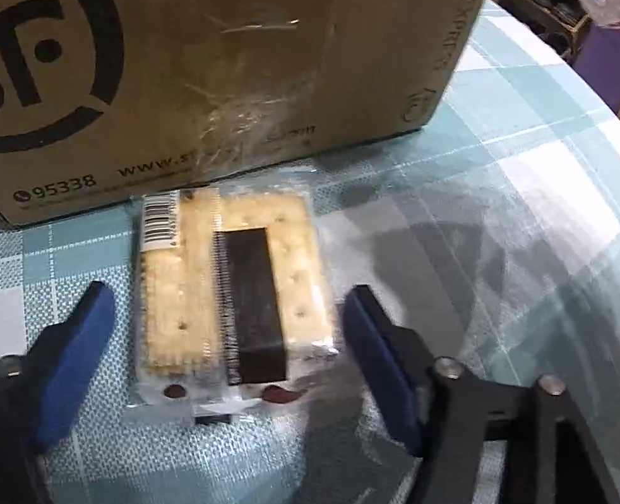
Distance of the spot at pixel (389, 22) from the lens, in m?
roughly 0.128 m

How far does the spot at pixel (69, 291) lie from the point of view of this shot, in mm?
roughly 146 mm

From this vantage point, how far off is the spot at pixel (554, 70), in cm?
roughly 33.8 cm

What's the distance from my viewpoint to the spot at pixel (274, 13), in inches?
roughly 4.1 in

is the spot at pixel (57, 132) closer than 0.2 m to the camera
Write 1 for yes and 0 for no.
1

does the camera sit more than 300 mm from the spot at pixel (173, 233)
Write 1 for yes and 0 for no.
0

